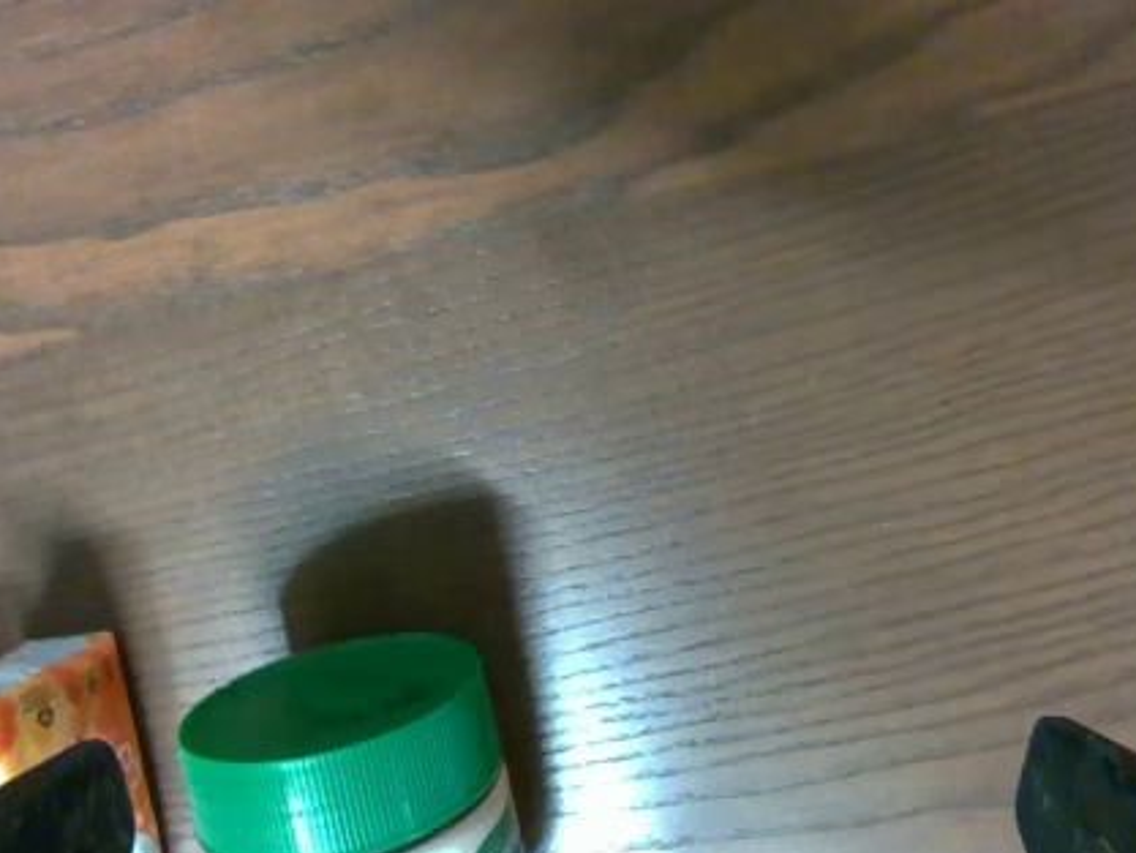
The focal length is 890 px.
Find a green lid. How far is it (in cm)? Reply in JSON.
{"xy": [341, 753], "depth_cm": 16.2}
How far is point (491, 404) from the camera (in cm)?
21.1
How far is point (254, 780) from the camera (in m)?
0.162
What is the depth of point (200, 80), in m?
0.202
